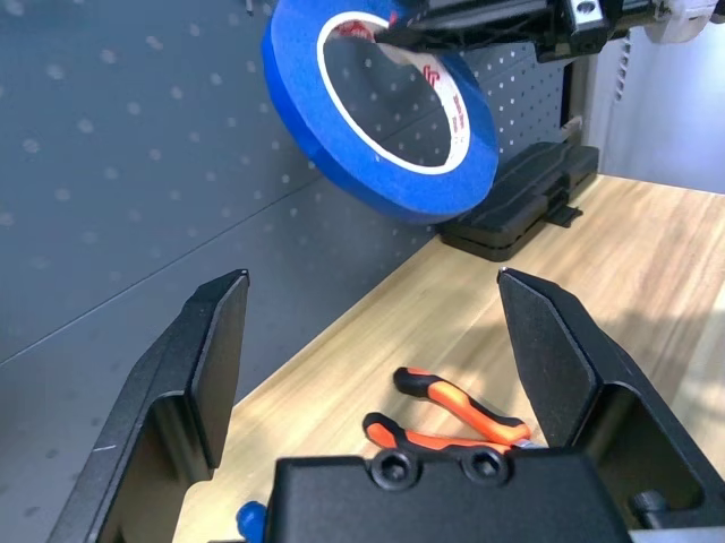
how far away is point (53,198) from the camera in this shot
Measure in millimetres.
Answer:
211
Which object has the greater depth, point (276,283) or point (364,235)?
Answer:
point (364,235)
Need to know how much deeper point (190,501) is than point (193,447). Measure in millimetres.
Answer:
188
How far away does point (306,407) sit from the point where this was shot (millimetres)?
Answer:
318
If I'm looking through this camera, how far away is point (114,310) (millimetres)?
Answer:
247
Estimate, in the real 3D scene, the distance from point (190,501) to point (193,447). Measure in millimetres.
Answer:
228
